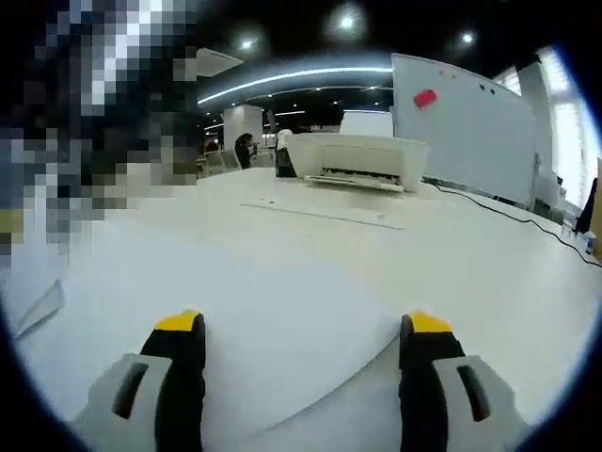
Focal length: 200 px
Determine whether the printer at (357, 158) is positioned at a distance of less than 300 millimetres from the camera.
No.

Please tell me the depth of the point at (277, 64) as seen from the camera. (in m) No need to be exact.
Somewhere near 2.73 metres.

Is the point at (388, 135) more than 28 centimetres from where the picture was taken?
Yes.

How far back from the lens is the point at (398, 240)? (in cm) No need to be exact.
Roughly 23 centimetres.

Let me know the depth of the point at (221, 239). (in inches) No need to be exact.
It's about 9 inches away.

